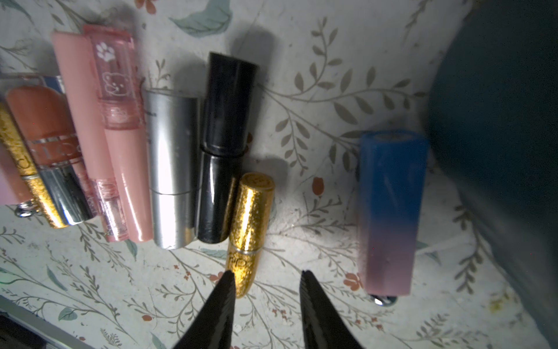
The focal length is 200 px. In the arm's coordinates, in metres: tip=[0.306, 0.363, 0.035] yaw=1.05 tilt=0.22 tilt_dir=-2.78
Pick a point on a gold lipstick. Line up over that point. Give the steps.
Gold lipstick: pixel (252, 223)
Where the gripper would land: (279, 248)
Offset right in the image ~ -0.010 m
Offset up in the image ~ 0.026 m
Image right, in the arm's axes = (cos(yaw), sin(yaw)) = (cos(1.05), sin(1.05)) = (0.498, 0.867)
Image up, in the arm's axes = (-sin(yaw), cos(yaw)) = (-0.867, 0.498)
Move = offset right * image right + offset up * image up = -0.010 * (0.498, 0.867) + 0.026 * (-0.867, 0.498) = (-0.028, 0.004) m
Target = tip + move = (0.306, 0.363) + (-0.028, 0.004) = (0.278, 0.367) m
Length of the move = sqrt((-0.028)**2 + 0.004**2) = 0.028 m
Lined up before moving (within 0.02 m)? 0.028 >= 0.02, so no
